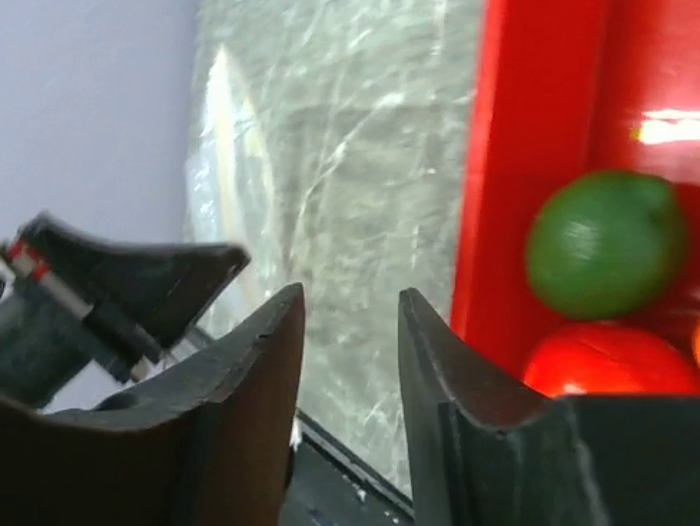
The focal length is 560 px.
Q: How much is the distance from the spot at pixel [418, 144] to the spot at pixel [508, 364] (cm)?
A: About 18.8 cm
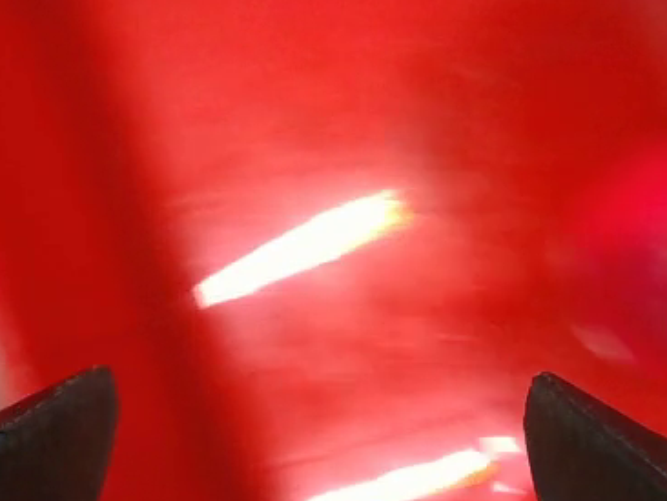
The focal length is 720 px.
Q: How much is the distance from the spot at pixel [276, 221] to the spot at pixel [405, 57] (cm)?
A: About 8.0 cm
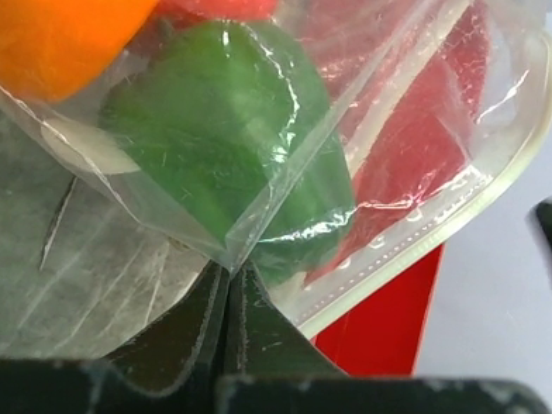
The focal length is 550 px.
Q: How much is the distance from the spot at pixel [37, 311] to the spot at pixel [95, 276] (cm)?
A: About 3.3 cm
